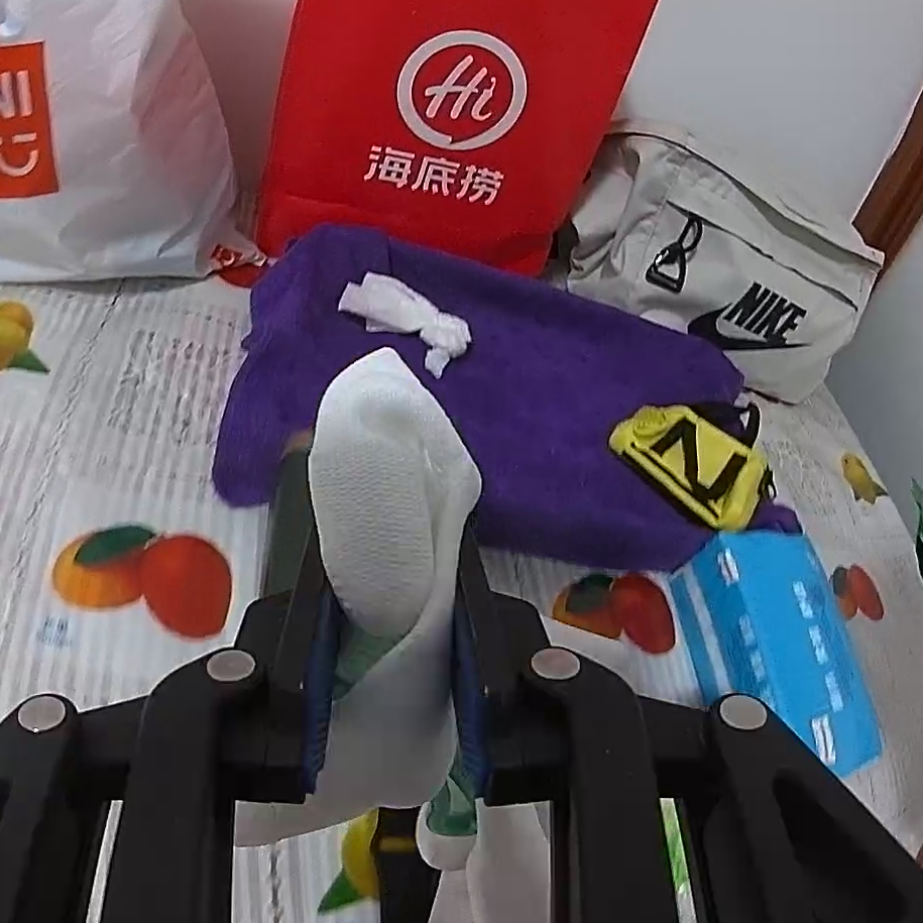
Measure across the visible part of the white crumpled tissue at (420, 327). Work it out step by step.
True size ≈ 8.9 cm
Edge pixels: (350, 281), (461, 355)
Apparent size = √((461 - 350)² + (355 - 281)²) = 133 px
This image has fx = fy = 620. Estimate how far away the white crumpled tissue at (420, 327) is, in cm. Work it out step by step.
Depth = focal length × true size / apparent size = 620 × 8.9 / 133 = 41.5 cm
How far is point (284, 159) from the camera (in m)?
0.394
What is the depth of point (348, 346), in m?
0.381
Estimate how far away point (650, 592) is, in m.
0.326
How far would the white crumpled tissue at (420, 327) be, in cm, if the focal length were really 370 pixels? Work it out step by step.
Depth = focal length × true size / apparent size = 370 × 8.9 / 133 = 24.8 cm
